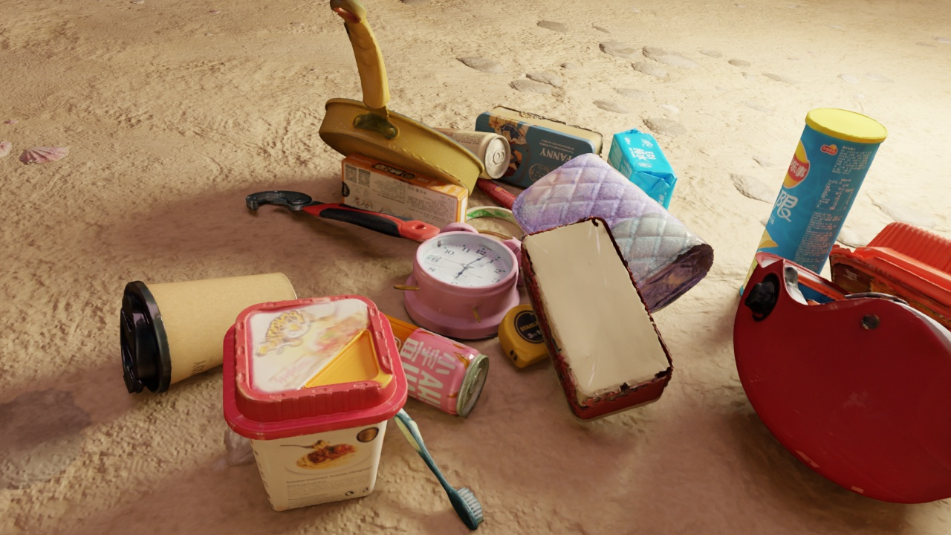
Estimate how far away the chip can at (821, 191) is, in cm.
69.3
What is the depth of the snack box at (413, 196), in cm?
77.8
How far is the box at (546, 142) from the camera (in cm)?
90.5
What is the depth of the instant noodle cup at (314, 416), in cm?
48.5
